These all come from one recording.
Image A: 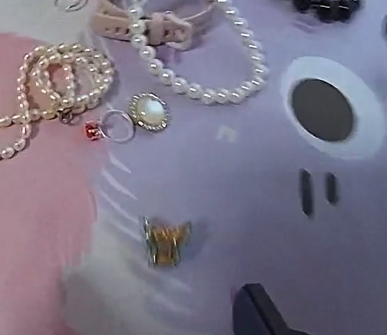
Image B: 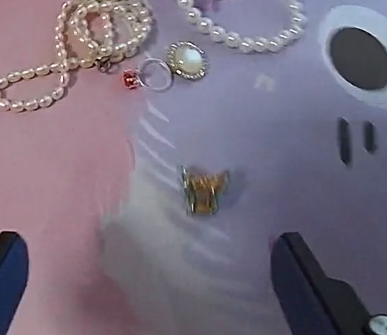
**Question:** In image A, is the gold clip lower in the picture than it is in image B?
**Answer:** Yes.

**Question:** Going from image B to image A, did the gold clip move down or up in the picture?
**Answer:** Down.

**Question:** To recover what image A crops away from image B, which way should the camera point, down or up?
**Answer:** Down.

